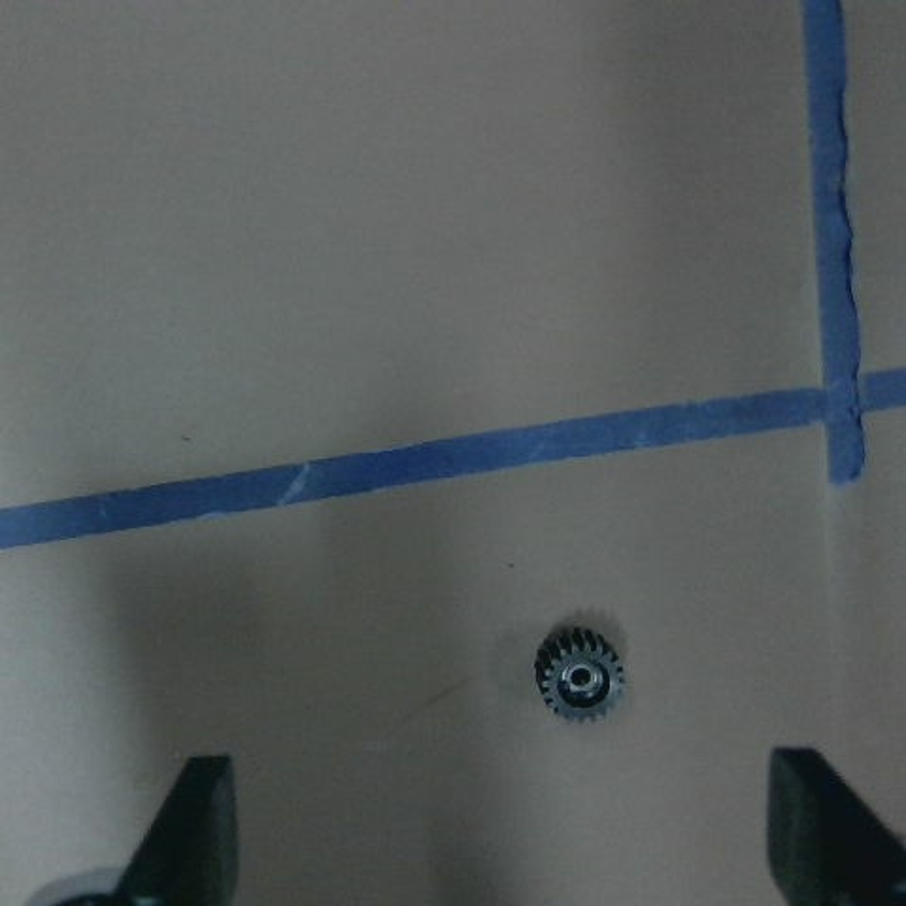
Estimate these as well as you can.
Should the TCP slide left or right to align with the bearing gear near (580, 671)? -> Right.
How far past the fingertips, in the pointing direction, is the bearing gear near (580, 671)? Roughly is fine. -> Approximately 7 cm.
